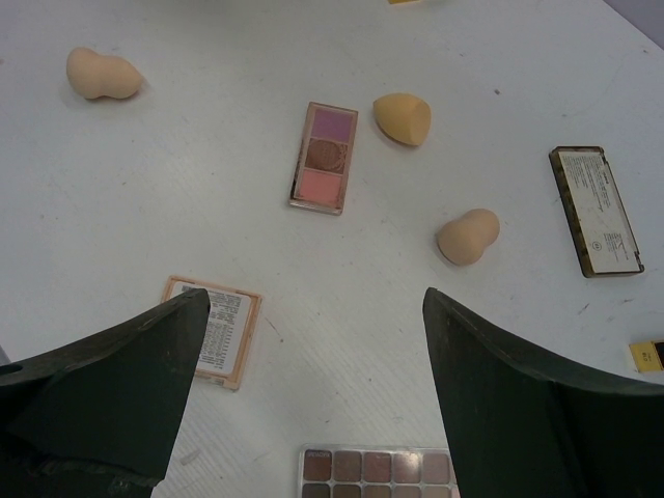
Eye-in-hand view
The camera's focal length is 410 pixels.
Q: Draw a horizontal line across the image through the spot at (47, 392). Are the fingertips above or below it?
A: above
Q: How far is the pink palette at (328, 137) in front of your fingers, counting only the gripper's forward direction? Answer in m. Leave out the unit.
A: 0.23
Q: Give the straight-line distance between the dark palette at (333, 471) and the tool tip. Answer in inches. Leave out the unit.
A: 7
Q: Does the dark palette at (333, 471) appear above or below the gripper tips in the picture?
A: below
